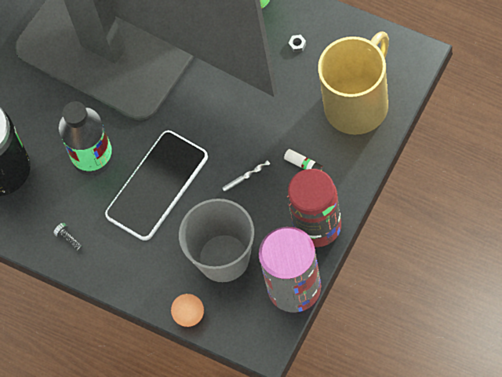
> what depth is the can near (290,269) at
7.3 feet
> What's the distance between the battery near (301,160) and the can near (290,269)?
0.7 feet
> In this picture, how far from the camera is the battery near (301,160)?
7.9 feet
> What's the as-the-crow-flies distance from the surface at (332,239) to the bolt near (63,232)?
1.1 feet
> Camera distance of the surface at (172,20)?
7.6 feet
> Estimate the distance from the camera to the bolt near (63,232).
7.9 feet
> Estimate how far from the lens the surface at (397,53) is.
8.1 feet
